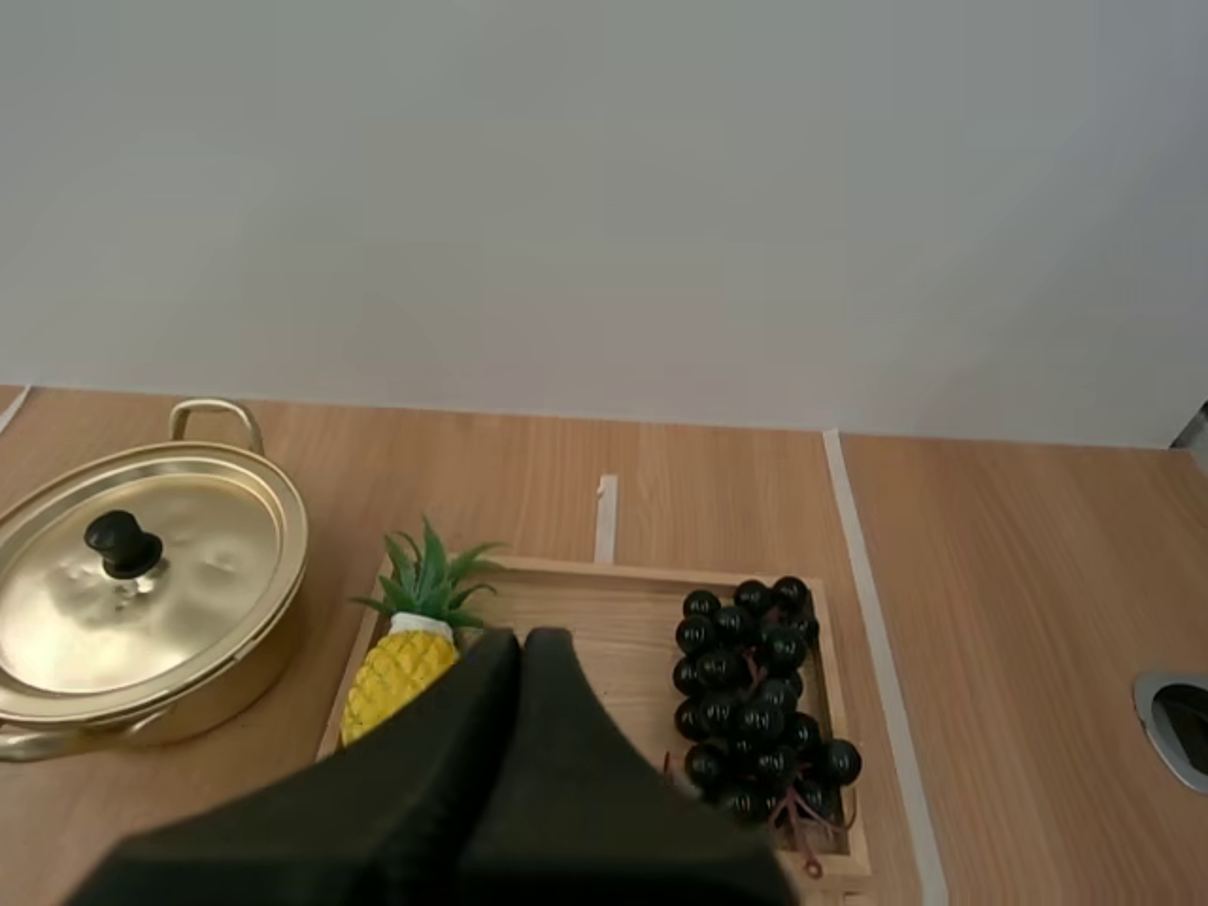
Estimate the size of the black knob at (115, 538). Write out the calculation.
Physical size ~ 3.4 cm
Edge pixels: (96, 519), (148, 571)
Apparent size = sqrt((148 - 96)**2 + (571 - 519)**2) = 74 px
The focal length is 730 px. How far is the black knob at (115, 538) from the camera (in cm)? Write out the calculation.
Distance from the camera = focal length * physical size / apparent size = 730 * 3.4 / 74 = 33.5 cm
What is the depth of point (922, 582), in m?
0.458
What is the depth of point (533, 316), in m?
0.490
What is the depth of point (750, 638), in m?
0.371
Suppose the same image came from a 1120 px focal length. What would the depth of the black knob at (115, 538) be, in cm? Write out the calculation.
Distance from the camera = focal length * physical size / apparent size = 1120 * 3.4 / 74 = 51.5 cm
